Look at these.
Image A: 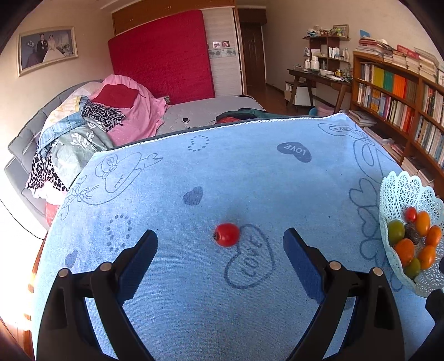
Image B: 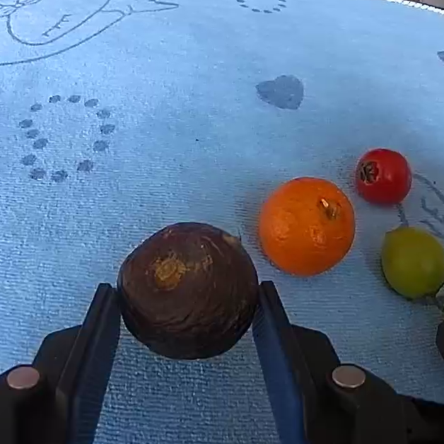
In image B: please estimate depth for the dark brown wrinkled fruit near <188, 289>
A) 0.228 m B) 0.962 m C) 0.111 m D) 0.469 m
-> C
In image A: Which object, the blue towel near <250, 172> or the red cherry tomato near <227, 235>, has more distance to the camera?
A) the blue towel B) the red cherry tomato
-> A
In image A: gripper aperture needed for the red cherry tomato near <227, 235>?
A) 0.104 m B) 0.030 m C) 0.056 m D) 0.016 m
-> B
